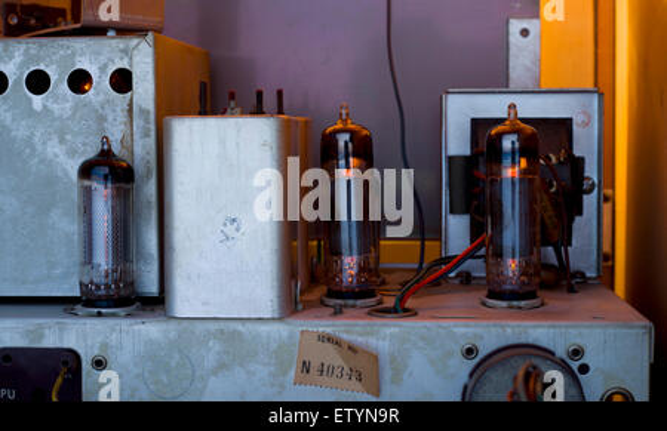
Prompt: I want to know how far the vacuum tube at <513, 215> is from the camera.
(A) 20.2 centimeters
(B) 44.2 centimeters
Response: B

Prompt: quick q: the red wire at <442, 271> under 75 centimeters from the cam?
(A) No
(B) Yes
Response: B

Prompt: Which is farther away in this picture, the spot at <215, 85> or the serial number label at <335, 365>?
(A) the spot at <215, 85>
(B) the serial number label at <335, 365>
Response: A

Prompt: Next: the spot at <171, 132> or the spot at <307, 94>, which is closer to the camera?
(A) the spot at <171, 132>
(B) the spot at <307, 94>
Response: A

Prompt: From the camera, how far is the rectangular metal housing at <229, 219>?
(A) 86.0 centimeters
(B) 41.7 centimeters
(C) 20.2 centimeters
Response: B

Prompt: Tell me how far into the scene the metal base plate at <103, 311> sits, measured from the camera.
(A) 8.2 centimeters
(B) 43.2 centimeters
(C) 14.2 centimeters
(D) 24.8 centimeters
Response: B

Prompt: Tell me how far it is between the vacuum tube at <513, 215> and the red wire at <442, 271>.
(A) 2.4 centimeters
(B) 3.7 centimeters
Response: B

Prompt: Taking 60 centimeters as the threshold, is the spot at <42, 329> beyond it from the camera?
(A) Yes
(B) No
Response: B

